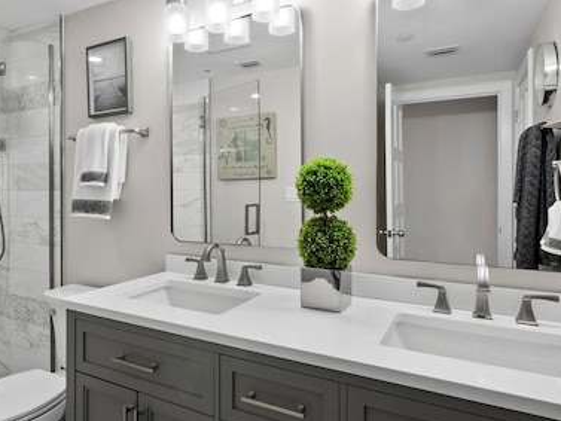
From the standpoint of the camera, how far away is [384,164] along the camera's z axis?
5.34ft

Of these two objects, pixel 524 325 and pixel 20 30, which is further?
pixel 20 30

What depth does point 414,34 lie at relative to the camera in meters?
1.57

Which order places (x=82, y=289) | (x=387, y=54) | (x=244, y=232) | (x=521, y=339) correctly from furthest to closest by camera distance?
(x=82, y=289) > (x=244, y=232) > (x=387, y=54) > (x=521, y=339)

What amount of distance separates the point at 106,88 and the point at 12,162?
2.39 feet

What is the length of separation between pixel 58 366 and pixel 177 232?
3.25ft

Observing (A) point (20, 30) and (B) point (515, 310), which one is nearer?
(B) point (515, 310)

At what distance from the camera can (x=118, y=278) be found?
2.25 m

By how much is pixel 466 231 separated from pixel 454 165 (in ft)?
0.72

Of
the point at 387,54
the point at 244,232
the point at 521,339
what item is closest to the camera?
the point at 521,339

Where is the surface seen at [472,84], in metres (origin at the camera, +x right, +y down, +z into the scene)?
(0.62, -0.42, 1.51)

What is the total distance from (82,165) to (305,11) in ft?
4.29

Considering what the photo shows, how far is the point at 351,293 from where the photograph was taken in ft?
5.45

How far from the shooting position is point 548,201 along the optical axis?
144 centimetres

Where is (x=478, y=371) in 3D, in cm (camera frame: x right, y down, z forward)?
(43, 35, 105)

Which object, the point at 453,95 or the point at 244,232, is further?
the point at 244,232

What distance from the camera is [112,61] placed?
2.19 meters

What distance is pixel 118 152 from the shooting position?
6.89 ft

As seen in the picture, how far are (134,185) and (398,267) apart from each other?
4.35ft

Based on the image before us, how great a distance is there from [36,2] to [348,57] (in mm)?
1724

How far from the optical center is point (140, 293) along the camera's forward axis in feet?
5.61

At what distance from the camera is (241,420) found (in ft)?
4.03

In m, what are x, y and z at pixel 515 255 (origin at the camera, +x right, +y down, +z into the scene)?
(0.73, 0.14, 1.49)
